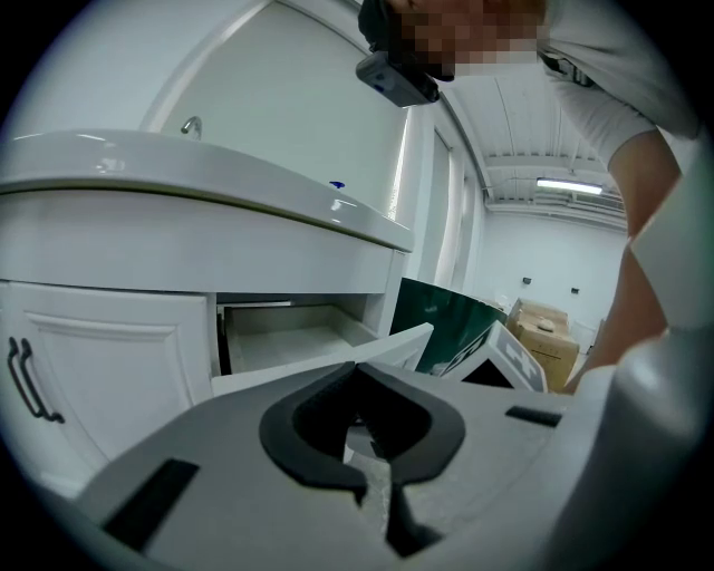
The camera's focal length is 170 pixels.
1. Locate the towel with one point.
I'd need a view that shows the towel, and this one doesn't.
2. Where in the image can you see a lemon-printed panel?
This image doesn't seem to have a lemon-printed panel in it.
